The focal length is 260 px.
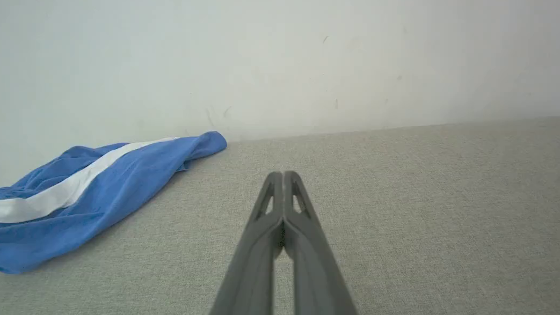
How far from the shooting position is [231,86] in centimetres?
51.4

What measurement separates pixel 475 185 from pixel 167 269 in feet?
1.10

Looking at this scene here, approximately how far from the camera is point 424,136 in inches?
15.86

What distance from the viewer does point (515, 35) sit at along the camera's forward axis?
46.0 centimetres

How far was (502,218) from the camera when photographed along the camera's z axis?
25.2 centimetres

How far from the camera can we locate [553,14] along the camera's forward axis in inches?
17.15

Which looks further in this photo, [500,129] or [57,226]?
[500,129]

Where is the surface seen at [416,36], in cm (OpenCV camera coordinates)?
(25.0, -22.2, 46.1)

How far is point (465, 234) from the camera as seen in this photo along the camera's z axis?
0.24 meters

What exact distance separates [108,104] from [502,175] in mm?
666

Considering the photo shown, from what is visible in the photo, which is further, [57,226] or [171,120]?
[171,120]

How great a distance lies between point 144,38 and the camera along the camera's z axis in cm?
45.4

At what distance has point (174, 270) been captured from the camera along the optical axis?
0.791 feet

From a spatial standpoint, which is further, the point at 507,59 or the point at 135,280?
the point at 507,59

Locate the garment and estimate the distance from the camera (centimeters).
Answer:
[90, 196], 31.0 centimeters

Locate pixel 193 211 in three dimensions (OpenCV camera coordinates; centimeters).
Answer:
(-9.6, 6.0, 29.9)

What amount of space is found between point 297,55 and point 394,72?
0.647 feet

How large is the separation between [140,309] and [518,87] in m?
0.75
